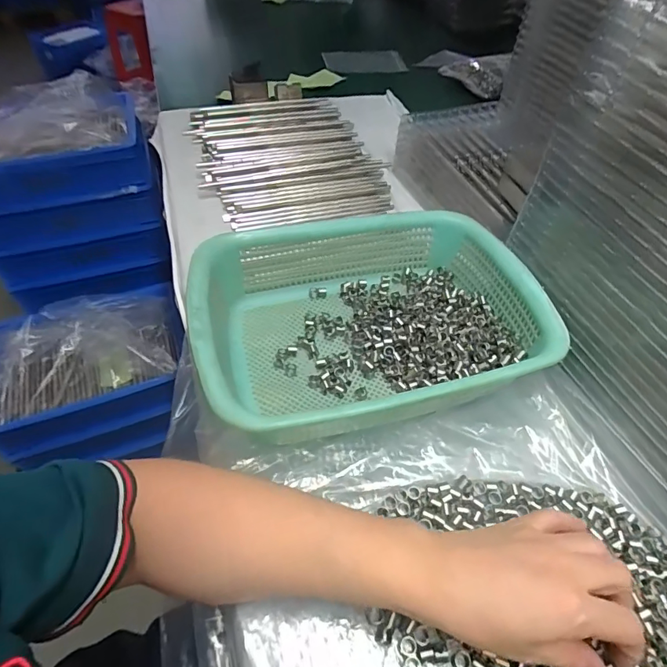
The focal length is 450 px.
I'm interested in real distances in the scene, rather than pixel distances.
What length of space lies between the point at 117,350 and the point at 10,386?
20.0 cm

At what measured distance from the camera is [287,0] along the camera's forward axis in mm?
1223

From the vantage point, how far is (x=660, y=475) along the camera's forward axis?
0.328 metres

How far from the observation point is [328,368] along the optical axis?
0.414m

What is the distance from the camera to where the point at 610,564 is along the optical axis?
260mm

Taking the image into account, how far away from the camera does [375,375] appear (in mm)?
407

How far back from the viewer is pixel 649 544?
31.4 cm

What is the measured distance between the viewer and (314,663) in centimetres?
27.8

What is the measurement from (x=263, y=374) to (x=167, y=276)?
90.4 cm

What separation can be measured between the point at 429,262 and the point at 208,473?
0.324 metres

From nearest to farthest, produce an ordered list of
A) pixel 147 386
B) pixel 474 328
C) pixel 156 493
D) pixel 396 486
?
pixel 156 493 → pixel 396 486 → pixel 474 328 → pixel 147 386

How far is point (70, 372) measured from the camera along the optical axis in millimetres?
962

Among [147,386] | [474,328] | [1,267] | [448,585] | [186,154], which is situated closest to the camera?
[448,585]

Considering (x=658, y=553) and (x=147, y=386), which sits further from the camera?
(x=147, y=386)

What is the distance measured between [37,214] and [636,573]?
119.6 centimetres

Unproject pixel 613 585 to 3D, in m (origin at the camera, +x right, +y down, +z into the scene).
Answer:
(0.163, 0.146, 0.254)

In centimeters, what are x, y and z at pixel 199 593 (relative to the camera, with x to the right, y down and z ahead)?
(-8.0, 15.7, 28.2)

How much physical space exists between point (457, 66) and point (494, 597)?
94.3 cm

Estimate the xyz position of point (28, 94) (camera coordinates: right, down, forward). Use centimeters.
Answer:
(-65.7, -51.8, 99.4)

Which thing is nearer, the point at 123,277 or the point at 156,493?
the point at 156,493

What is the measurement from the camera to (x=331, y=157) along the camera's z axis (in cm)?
64.8

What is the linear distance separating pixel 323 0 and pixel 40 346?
1152 mm

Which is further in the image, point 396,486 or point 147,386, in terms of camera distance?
point 147,386
